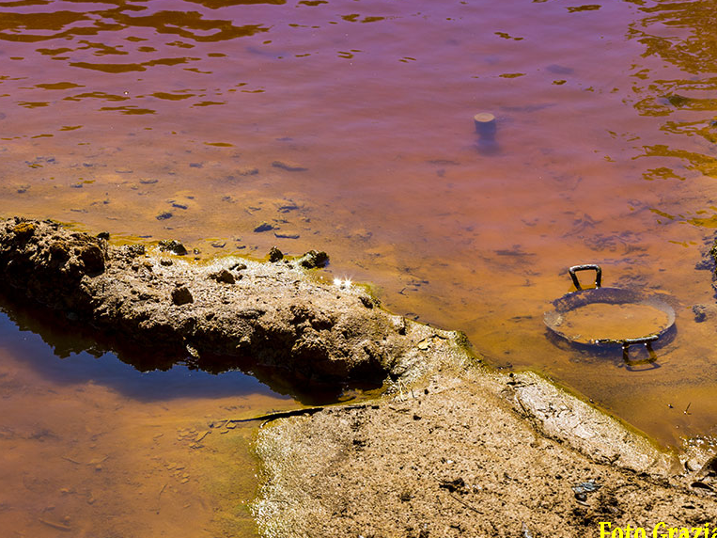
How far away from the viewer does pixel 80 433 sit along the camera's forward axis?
11.9 ft

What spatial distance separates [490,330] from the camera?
4407mm

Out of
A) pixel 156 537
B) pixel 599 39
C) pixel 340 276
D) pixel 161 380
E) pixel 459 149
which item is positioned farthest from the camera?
pixel 599 39

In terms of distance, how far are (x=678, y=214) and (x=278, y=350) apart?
133 inches

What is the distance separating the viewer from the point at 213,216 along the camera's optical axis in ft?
18.4

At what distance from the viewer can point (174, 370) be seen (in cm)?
403

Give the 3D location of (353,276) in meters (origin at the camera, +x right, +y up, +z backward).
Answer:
(-0.03, -0.05, -4.92)

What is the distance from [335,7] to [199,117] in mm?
3346

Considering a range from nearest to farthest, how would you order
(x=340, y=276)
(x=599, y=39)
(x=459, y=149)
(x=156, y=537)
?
(x=156, y=537) → (x=340, y=276) → (x=459, y=149) → (x=599, y=39)

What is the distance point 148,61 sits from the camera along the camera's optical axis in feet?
27.3

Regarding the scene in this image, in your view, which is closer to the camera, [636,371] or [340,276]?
[636,371]

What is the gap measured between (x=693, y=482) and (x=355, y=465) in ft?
4.55

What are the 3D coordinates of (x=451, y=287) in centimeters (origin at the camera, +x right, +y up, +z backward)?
(59, -12, -489)

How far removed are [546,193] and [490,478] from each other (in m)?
3.41

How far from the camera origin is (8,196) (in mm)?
5754

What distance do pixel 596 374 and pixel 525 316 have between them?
625 millimetres

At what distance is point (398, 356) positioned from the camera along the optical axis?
13.1 ft

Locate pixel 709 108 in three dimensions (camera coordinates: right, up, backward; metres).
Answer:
(3.31, 1.52, -7.50)

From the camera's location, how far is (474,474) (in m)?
3.22

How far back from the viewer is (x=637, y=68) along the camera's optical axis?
831 cm

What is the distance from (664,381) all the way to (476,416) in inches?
43.5

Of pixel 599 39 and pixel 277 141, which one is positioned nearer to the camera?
pixel 277 141

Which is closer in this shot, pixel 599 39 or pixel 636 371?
pixel 636 371
